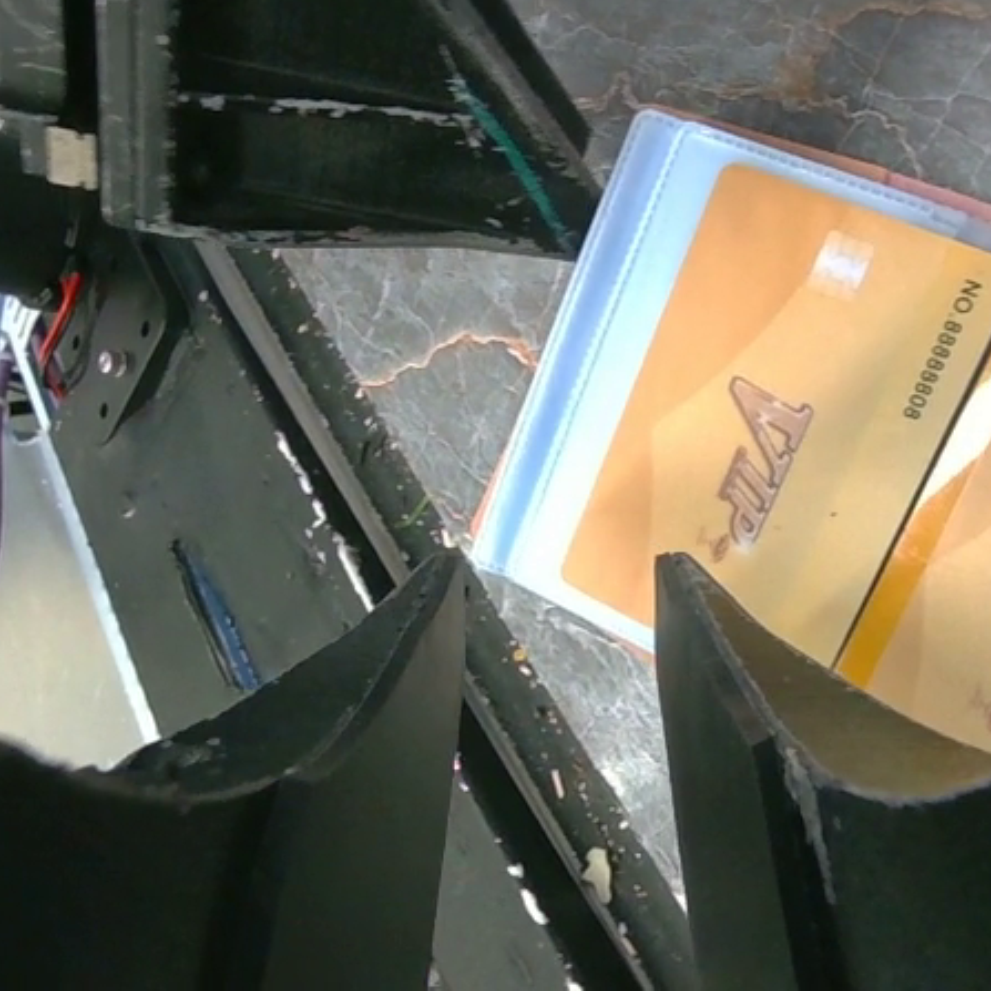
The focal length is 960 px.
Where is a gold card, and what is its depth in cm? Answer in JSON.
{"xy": [836, 309], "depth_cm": 16.6}
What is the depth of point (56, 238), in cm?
36.8
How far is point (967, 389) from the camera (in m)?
0.159
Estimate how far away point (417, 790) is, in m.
0.095
